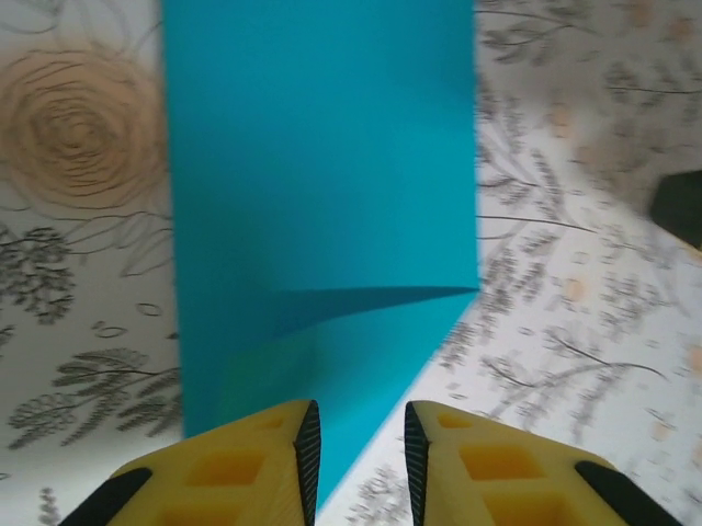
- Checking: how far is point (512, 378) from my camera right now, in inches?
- I'd estimate 6.3 in.
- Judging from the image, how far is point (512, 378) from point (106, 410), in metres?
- My estimate is 0.133 m.
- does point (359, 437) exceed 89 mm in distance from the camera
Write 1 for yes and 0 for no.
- 1
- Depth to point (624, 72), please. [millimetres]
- 181 mm from the camera.
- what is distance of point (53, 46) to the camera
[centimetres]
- Approximately 10.1 cm.
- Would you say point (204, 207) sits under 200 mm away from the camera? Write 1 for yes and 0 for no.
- 1
